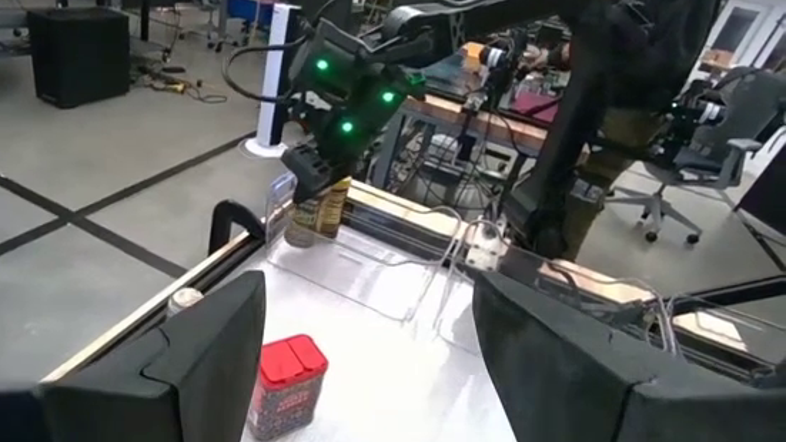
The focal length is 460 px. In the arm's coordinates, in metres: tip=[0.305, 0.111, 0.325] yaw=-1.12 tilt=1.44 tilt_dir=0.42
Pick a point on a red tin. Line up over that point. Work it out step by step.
Red tin: pixel (286, 379)
Where the gripper would land: below the image
Error right in the image: about -0.006 m
Error up in the image: about 0.199 m
Image right, in the arm's axes = (cos(yaw), sin(yaw)) = (cos(-1.12), sin(-1.12)) = (0.436, -0.900)
Image up, in the arm's axes = (-sin(yaw), cos(yaw)) = (0.900, 0.436)
Move = error right * image right + error up * image up = -0.006 * (0.436, -0.900) + 0.199 * (0.900, 0.436) = (0.176, 0.092) m
Target = tip + move = (0.305, 0.111) + (0.176, 0.092) = (0.481, 0.203) m
Length of the move = sqrt(0.176^2 + 0.092^2) = 0.199 m
Already lined up (within 0.02 m)? 0.199 >= 0.02, so no
